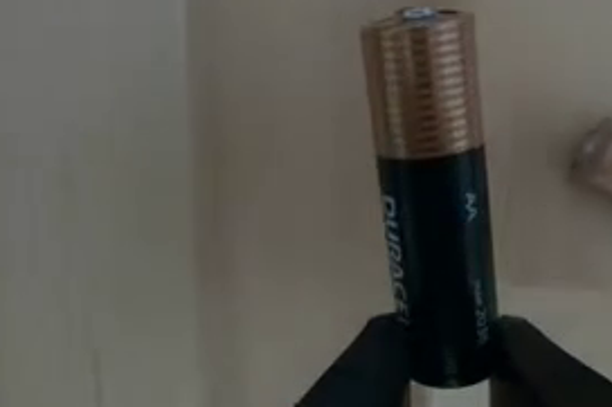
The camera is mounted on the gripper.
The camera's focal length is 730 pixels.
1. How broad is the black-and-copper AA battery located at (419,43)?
1.4 centimetres
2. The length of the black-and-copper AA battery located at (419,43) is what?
4.9 centimetres
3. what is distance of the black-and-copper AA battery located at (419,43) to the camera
8.7 centimetres
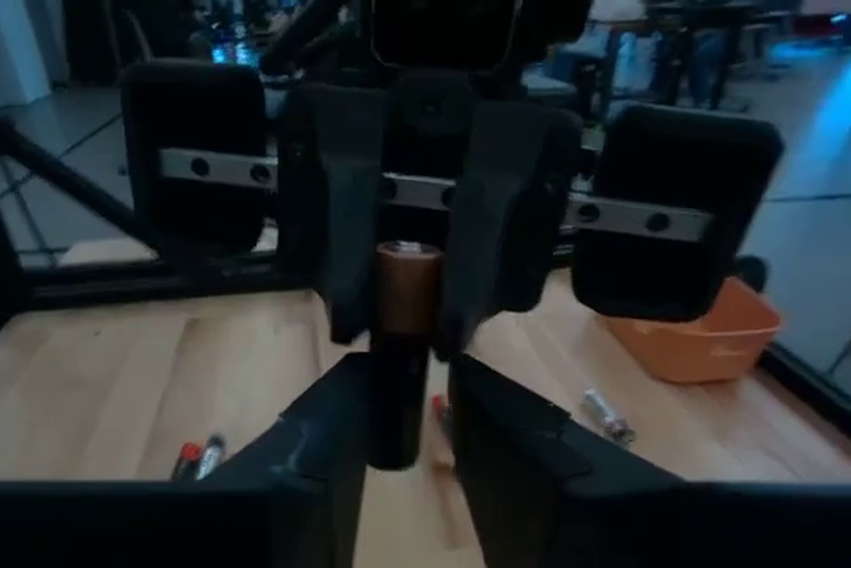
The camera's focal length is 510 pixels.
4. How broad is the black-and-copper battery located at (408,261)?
1.1 centimetres
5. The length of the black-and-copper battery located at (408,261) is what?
4.9 centimetres
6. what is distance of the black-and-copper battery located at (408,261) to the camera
10.0 centimetres
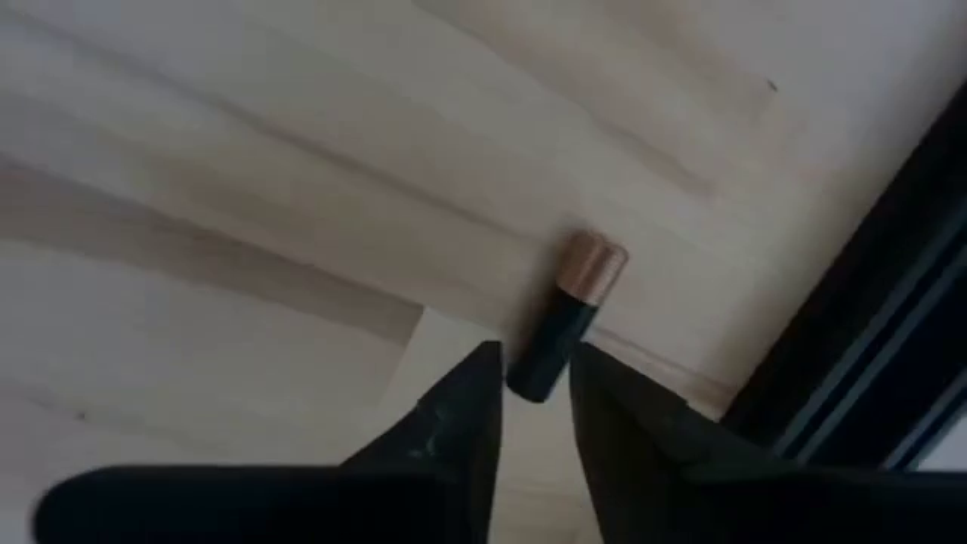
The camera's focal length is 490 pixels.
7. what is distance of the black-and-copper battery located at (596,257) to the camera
13.5 centimetres
